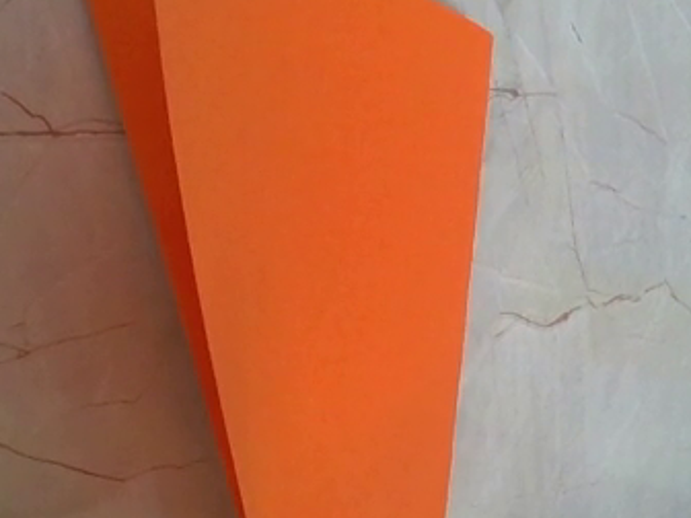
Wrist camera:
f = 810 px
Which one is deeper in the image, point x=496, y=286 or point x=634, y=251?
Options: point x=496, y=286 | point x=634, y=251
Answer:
point x=634, y=251
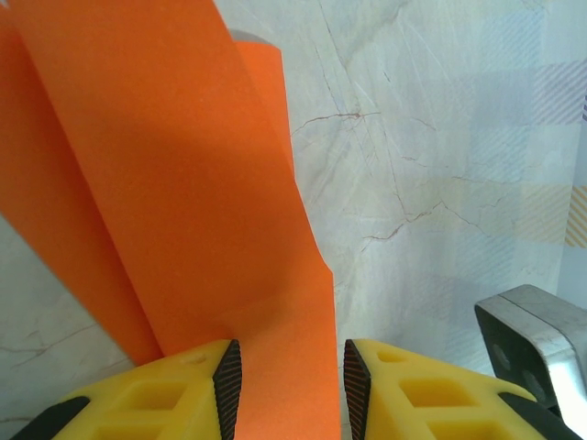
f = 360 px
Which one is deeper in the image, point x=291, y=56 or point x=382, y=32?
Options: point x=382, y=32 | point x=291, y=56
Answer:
point x=382, y=32
